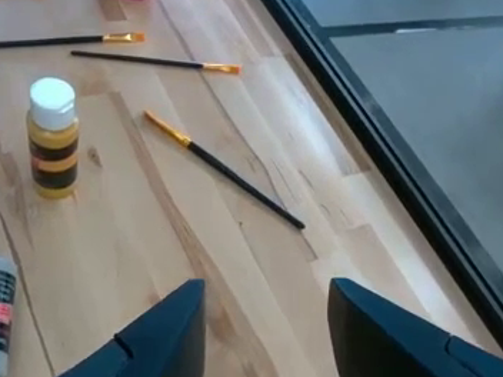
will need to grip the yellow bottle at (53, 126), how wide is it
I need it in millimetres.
31
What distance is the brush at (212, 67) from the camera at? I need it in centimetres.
49.0
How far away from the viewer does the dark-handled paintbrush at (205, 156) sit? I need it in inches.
16.7
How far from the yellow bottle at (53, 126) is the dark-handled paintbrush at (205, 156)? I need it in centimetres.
15.4
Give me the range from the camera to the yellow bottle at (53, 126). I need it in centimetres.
29.9
